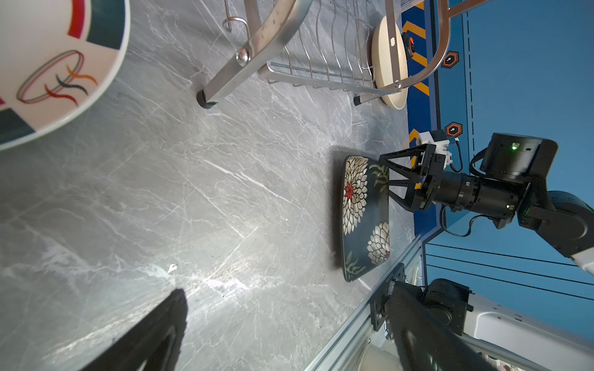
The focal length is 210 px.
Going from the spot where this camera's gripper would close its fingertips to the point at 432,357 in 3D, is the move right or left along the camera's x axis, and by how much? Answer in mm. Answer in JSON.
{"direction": "right", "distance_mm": 52}

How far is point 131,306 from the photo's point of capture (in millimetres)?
156

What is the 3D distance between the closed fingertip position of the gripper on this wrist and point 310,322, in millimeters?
252

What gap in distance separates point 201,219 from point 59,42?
5.64 inches

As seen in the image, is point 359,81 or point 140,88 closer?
point 140,88

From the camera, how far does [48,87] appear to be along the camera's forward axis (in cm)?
12.0

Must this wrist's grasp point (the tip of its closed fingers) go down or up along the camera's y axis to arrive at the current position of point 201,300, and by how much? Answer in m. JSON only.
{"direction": "down", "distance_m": 0.051}

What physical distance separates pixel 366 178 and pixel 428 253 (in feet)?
1.793

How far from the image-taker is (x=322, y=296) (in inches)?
12.71

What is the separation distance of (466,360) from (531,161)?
1.284 feet

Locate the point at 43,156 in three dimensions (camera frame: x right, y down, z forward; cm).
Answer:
(-15.0, -1.5, 12.7)

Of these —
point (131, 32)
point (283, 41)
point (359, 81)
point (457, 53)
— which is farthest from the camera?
point (457, 53)

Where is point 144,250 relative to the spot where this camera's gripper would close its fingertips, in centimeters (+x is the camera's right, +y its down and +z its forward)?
(-11.2, -0.1, 6.8)

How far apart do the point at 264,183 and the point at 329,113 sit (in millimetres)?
175

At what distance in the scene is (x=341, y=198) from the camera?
34.0 centimetres

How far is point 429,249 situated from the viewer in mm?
723

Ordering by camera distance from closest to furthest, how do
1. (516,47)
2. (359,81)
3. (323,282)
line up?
(323,282) → (359,81) → (516,47)

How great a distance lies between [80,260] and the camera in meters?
0.137

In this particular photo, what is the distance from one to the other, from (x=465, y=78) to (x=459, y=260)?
1.716 feet

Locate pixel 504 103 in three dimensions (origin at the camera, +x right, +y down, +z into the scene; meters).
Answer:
(0.580, -0.198, 0.560)

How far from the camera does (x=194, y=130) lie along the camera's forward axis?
19.0 cm

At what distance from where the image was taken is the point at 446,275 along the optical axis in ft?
2.290

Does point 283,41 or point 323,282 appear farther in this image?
point 323,282

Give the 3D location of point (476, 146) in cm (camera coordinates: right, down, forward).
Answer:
(54.8, -9.8, 60.8)

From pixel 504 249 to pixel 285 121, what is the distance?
0.745m

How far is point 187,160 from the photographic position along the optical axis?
18.6 centimetres

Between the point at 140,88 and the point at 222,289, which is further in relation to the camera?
the point at 222,289
